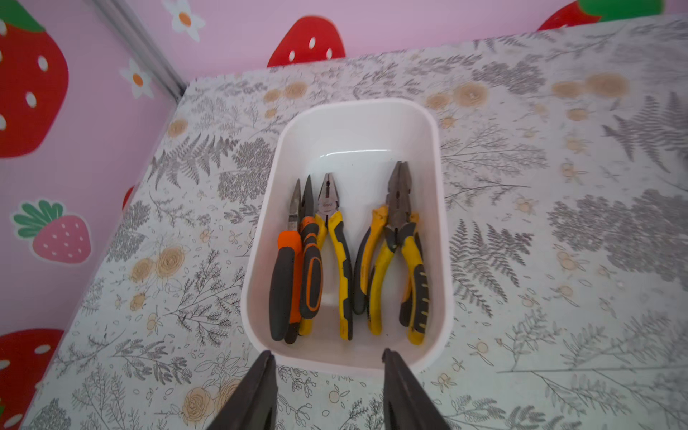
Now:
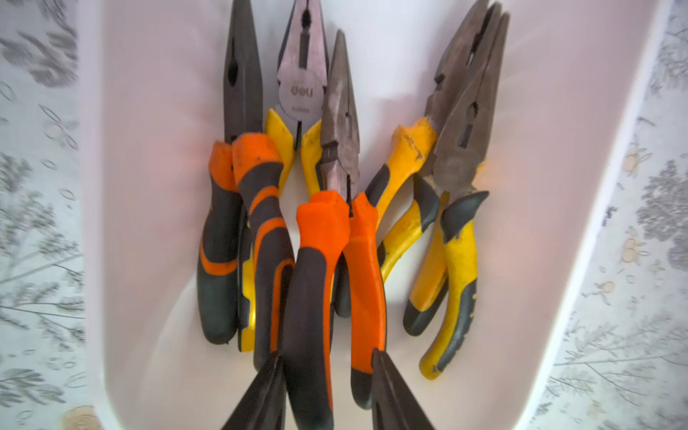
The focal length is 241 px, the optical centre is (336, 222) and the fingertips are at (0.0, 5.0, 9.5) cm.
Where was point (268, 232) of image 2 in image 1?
[309, 246]
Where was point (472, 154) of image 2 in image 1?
[402, 209]
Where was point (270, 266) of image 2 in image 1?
[309, 259]
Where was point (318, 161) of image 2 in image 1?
[335, 227]
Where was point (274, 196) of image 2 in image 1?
[314, 237]
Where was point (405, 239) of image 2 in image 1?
[382, 256]
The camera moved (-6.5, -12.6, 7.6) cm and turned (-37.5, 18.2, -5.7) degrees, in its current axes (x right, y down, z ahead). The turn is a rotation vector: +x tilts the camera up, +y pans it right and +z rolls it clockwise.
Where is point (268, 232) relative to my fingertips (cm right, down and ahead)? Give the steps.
In image 1: (309, 246)
Lens distortion: small
Without the rotation = (309, 246) rotated by (37.5, -18.2, 5.7) degrees = (216, 55)
Shift in y = 55 - 232 = -177 px
Pixels from centre = 55 - 222 = -167 px
Depth = (focal length * move down - pixels from centre * move ahead) / shift = (241 * (-12.6) - (-167) * 7.6) / (-177) = (-3036.6 - (-1269.2)) / (-177) = -1767.4 / (-177) = 10.0 cm
Right of the camera = (x - centre x) * depth / focal length = (268 - 336) * 10.0 / 241 = -2.8 cm
Down from the camera = (y - centre y) * depth / focal length = (232 - 222) * 10.0 / 241 = 0.4 cm
From the fingertips = (right, down, depth) - fingertips = (-2.8, 0.4, 10.0) - (0.0, 5.0, 9.5) = (-2.8, -4.6, 0.5) cm
Between the fingers? no
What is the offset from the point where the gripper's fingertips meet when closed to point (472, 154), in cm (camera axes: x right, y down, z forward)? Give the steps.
In image 1: (402, 209)
Lens distortion: small
Without the rotation = (402, 209) rotated by (37.5, -18.2, 5.7) degrees = (339, 25)
Shift in x = 339 - 472 = -133 px
Pixels from centre = 339 - 336 = 3 px
Depth = (focal length * move right - pixels from centre * move ahead) / shift = (241 * (-6.5) - 3 * 7.6) / (-133) = (-1566.5 - 22.8) / (-133) = -1589.3 / (-133) = 11.9 cm
Right of the camera ≈ 6.7 cm
Down from the camera ≈ -3.2 cm
From the fingertips = (right, down, depth) - fingertips = (6.7, -3.2, 11.9) - (0.0, 5.0, 9.5) = (6.7, -8.2, 2.4) cm
Between the fingers? no
